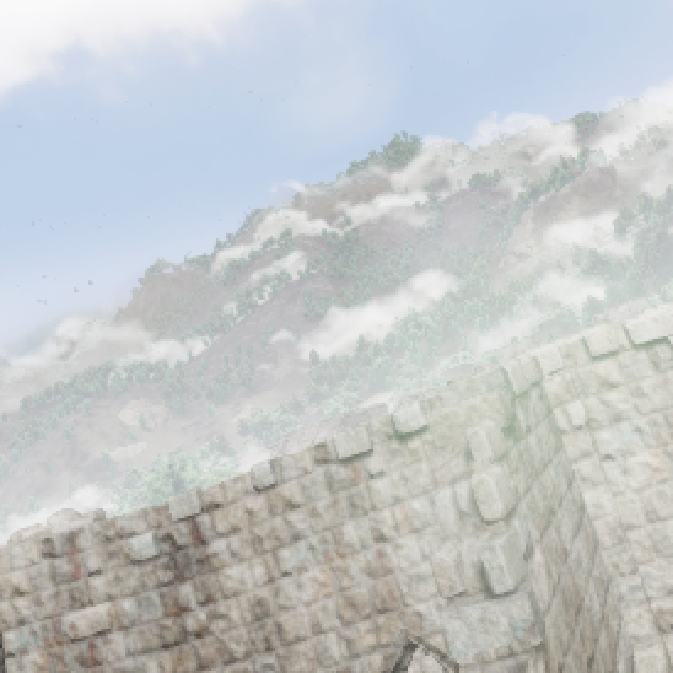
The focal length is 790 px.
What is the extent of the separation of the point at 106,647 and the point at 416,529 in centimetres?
538

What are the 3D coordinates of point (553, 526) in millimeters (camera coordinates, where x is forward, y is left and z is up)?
(8624, -2283, -1852)

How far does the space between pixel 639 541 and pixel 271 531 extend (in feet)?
17.3

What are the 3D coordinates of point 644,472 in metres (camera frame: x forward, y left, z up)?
(10.62, -4.05, -1.66)

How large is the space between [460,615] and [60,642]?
9231mm

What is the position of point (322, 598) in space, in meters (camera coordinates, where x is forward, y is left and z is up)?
(12.42, 0.12, -3.54)

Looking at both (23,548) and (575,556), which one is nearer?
(575,556)

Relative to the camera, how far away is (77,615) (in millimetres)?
13834

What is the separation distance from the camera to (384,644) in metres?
12.1

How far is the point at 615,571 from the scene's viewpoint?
10.5 meters

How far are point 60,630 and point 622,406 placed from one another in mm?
9468

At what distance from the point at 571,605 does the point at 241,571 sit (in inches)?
238

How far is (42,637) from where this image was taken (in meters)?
14.2

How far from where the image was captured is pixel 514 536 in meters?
7.14

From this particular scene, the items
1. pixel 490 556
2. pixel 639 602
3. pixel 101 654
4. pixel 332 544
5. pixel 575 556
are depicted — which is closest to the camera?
pixel 490 556

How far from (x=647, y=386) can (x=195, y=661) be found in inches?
307

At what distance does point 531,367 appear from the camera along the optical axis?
33.7 feet

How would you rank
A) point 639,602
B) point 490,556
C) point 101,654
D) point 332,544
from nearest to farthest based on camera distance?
point 490,556
point 639,602
point 332,544
point 101,654

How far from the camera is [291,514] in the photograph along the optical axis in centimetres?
1263

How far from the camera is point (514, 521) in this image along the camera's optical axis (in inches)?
293

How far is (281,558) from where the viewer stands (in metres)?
12.7

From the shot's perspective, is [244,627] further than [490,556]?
Yes

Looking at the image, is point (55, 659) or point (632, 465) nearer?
point (632, 465)
